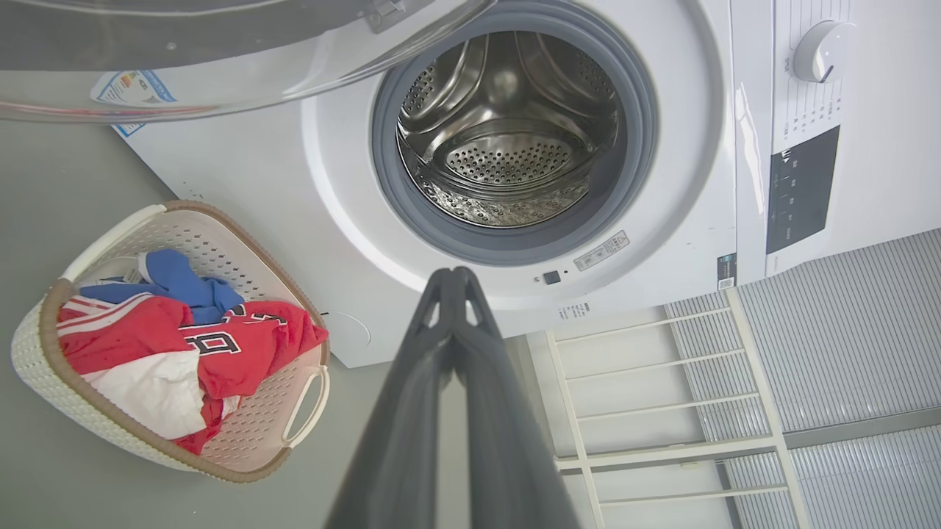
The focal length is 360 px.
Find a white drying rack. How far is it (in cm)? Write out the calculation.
Location: (697, 450)
Endpoints: (576, 453), (774, 407)
Span in pixels = √((774 − 576)² + (453 − 407)²) = 203 px
Physical span ≈ 95.1 cm
Depth = focal length × physical span ÷ span in pixels = 360 × 95.1 ÷ 203 = 168.7 cm
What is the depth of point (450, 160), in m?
0.86
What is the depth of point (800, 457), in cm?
152.7
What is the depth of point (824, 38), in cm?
32.3
